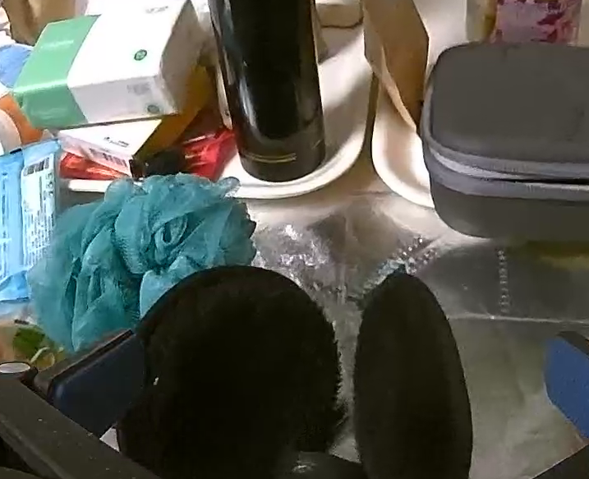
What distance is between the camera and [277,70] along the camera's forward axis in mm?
372

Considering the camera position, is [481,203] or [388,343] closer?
[388,343]

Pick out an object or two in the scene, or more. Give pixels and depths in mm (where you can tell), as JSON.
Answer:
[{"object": "teal mesh bath puff", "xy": [151, 241]}, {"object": "grey zip case", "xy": [586, 126], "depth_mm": 310}, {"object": "black flask", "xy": [258, 11], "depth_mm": 340}]

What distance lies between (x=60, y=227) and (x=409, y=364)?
0.582ft

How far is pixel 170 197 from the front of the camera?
283 millimetres

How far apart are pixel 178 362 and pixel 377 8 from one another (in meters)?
0.255

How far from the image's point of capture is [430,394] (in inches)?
8.41

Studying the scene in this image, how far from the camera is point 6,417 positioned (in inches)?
3.01

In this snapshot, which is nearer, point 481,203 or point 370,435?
point 370,435

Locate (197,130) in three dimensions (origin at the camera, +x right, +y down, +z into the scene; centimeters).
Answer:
(-7.3, -8.1, 45.4)

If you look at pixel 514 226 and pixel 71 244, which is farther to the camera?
pixel 514 226

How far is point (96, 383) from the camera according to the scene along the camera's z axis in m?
0.108

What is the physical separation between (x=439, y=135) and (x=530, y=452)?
17.6 cm

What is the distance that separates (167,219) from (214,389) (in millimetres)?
79

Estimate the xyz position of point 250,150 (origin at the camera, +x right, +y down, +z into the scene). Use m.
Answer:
(-0.030, -0.061, 0.422)

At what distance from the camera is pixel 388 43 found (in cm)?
37.4

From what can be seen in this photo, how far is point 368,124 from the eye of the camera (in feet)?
1.496

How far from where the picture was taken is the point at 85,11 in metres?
0.497
